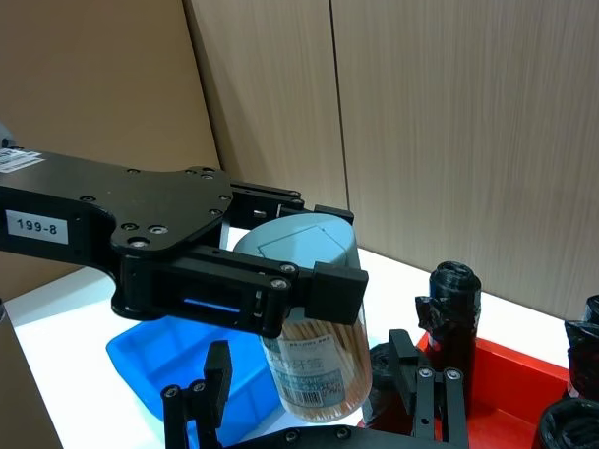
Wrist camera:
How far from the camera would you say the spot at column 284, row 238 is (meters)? 0.15m
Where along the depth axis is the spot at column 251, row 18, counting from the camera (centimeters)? 65cm
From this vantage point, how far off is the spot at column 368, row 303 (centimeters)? 55cm
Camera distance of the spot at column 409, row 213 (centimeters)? 57cm
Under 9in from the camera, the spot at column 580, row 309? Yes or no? no
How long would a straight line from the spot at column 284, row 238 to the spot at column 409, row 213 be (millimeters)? 454mm
